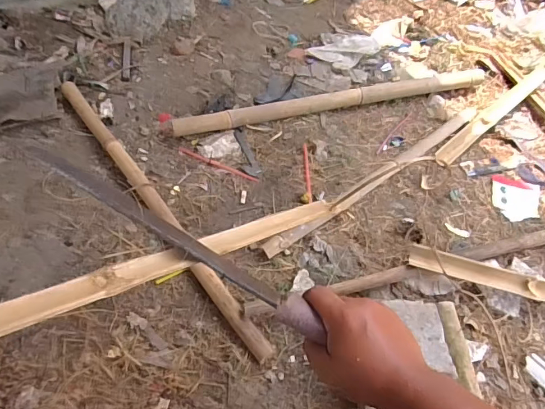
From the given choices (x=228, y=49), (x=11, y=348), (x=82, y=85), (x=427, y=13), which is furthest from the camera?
(x=427, y=13)

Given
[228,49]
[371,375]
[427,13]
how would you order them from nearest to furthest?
[371,375] < [228,49] < [427,13]

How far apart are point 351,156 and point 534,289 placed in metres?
0.496

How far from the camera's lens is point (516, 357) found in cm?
80.6

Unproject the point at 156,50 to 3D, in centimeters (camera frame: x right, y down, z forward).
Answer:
(-36.2, -47.9, 137.6)

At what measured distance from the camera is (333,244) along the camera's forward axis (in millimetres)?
955

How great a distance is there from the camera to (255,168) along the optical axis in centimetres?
110.6

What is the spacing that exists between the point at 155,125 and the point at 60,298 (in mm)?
912

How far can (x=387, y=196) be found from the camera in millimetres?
1045

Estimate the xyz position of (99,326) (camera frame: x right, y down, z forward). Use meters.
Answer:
(-0.323, 0.227, 0.821)

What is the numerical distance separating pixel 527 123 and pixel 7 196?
1379 millimetres

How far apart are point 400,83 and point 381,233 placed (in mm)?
498

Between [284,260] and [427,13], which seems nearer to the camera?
[284,260]

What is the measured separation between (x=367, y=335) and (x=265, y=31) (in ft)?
4.234

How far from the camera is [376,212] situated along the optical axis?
1019mm

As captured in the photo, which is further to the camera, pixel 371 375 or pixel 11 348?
pixel 11 348

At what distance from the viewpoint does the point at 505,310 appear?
0.867 m

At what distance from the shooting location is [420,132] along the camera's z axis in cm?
120.3

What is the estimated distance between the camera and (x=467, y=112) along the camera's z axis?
1239mm

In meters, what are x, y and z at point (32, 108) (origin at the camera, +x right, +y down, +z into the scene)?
(-0.624, -0.249, 1.148)

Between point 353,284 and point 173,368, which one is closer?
point 173,368

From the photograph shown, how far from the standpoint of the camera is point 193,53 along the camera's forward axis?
4.507ft

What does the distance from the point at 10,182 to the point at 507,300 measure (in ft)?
3.617
